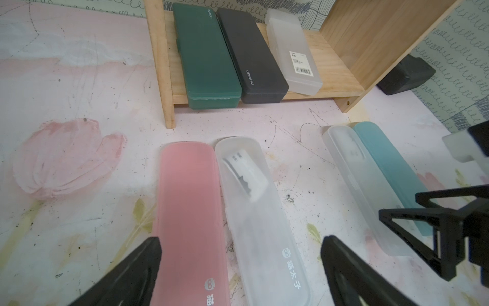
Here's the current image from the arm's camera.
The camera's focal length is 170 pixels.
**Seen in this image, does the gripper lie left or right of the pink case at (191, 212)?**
Right

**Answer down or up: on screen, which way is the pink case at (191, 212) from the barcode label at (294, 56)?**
Down

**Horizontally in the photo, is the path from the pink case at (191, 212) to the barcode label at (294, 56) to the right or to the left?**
Right

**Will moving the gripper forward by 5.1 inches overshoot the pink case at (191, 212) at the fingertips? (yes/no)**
Yes

